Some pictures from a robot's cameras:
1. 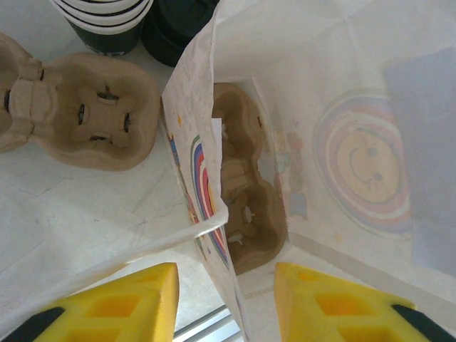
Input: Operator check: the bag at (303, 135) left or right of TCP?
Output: right
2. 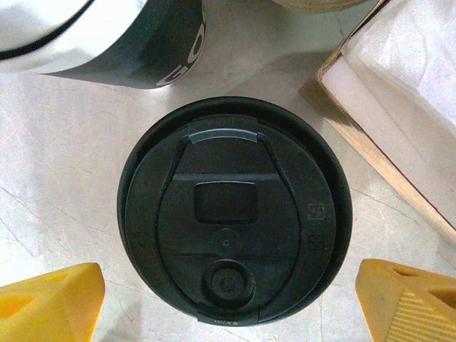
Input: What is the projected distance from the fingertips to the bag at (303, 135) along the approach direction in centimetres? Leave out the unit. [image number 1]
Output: 19.2
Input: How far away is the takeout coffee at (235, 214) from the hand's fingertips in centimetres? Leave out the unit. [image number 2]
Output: 2.1
